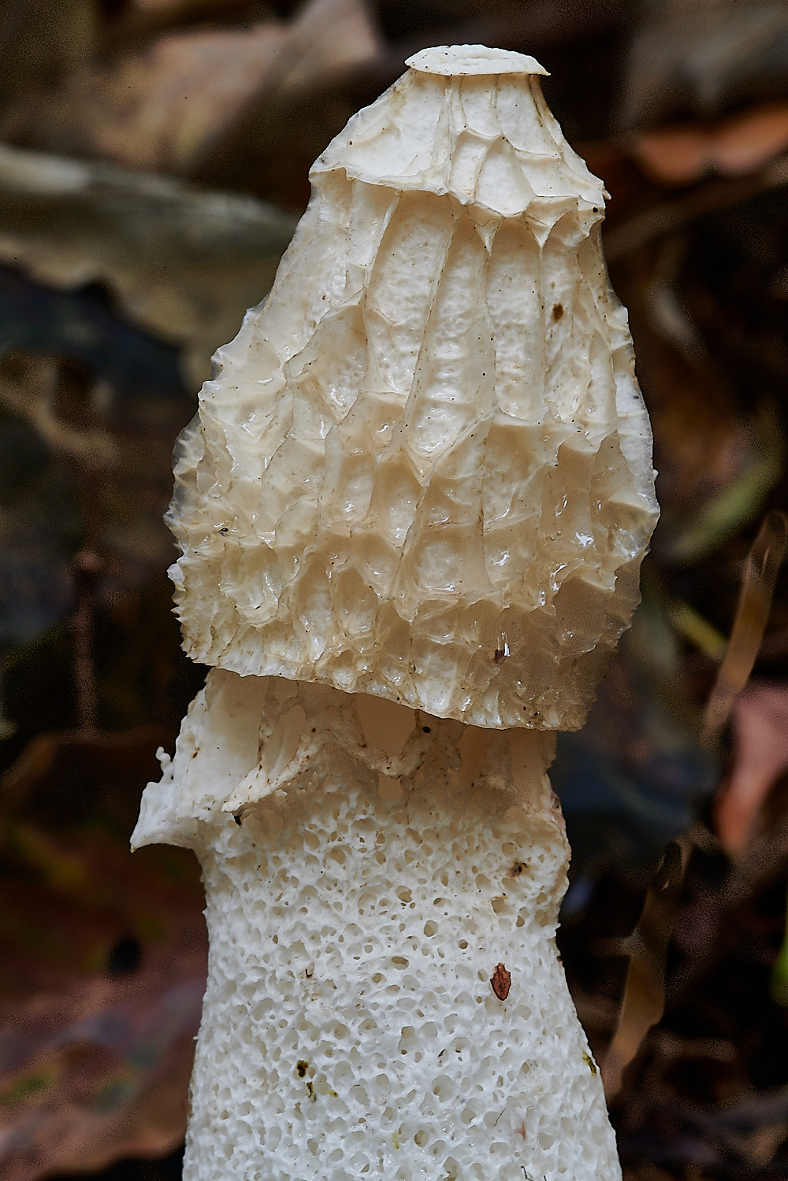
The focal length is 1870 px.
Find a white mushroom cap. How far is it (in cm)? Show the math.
Pixel: (425, 420)
Opposite edges: (392, 698), (477, 46)
Span in the image = √((477 − 392)² + (698 − 46)²) = 658 px
Physical span ≈ 4.2 cm
Distance = focal length × physical span ÷ span in the image = 1870 × 4.2 ÷ 658 = 11.9 cm
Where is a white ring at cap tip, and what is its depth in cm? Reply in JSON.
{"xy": [473, 61], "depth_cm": 11.8}
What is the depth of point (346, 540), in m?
0.118
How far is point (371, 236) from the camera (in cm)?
11.8
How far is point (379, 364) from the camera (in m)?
0.118
